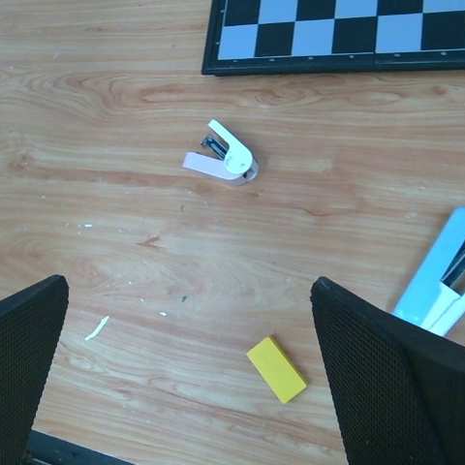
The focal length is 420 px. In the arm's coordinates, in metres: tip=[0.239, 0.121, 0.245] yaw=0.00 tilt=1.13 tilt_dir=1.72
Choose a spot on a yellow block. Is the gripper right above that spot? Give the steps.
Yellow block: pixel (266, 356)
Where the gripper would land: (279, 312)
Gap right in the image ≈ -0.010 m
Gap up in the image ≈ -0.036 m
Image right, in the arm's axes = (cos(yaw), sin(yaw)) = (cos(0.00), sin(0.00)) = (1.000, 0.000)
Image up, in the arm's axes = (-sin(yaw), cos(yaw)) = (0.000, 1.000)
Move = gap right × image right + gap up × image up = -0.010 × (1.000, 0.000) + (-0.036) × (0.000, 1.000) = (-0.010, -0.036) m
Goal = tip + move = (0.239, 0.121) + (-0.010, -0.036) = (0.229, 0.085) m
Length of the move = √((-0.010)² + (-0.036)²) = 0.037 m
Lined up (within 0.02 m)? 0.037 ≥ 0.02, so no
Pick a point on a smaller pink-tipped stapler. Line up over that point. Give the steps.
Smaller pink-tipped stapler: pixel (232, 167)
Where the gripper would land: (279, 312)
Gap right in the image ≈ -0.031 m
Gap up in the image ≈ 0.127 m
Image right, in the arm's axes = (cos(yaw), sin(yaw)) = (cos(0.00), sin(0.00)) = (1.000, 0.000)
Image up, in the arm's axes = (-sin(yaw), cos(yaw)) = (0.000, 1.000)
Move = gap right × image right + gap up × image up = -0.031 × (1.000, 0.000) + 0.127 × (0.000, 1.000) = (-0.031, 0.127) m
Goal = tip + move = (0.239, 0.121) + (-0.031, 0.127) = (0.208, 0.248) m
Length of the move = √((-0.031)² + 0.127²) = 0.131 m
Lined up before the move (within 0.02 m)? 0.131 ≥ 0.02, so no
